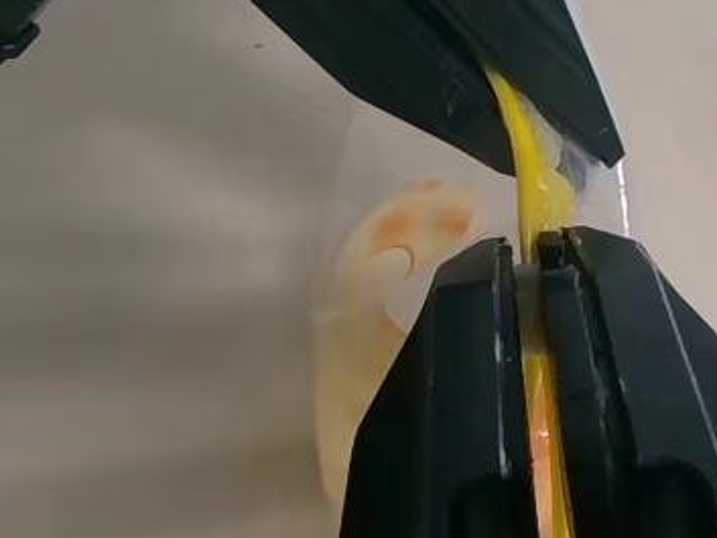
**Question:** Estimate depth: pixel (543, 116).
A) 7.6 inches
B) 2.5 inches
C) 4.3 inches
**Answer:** C

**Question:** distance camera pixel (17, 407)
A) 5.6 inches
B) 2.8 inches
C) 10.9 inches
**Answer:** A

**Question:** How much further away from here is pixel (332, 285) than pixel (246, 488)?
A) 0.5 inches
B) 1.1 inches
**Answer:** B

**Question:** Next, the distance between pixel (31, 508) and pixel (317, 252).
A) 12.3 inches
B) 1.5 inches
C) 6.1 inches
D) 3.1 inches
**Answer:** D

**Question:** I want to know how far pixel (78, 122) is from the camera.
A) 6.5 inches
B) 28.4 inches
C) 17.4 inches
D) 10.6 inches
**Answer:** A

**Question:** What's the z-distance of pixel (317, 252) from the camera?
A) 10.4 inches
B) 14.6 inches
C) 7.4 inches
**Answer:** C

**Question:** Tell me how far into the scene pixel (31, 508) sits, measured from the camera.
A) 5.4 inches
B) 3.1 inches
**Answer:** A

